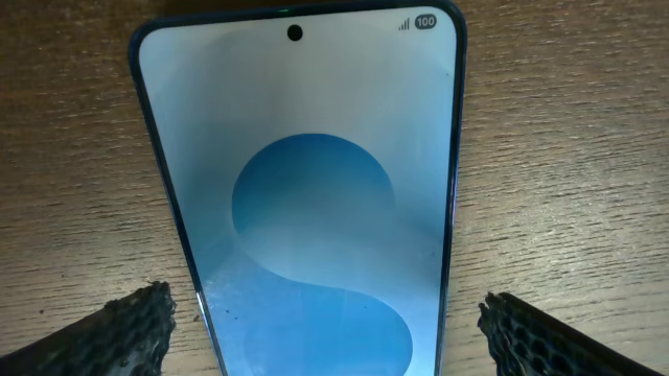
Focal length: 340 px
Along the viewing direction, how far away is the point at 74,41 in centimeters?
approx. 8.3 centimetres

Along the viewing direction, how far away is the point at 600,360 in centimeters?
approx. 6.1 centimetres

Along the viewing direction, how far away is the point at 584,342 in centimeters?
approx. 6.6 centimetres

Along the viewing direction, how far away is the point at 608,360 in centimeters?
approx. 6.1 centimetres

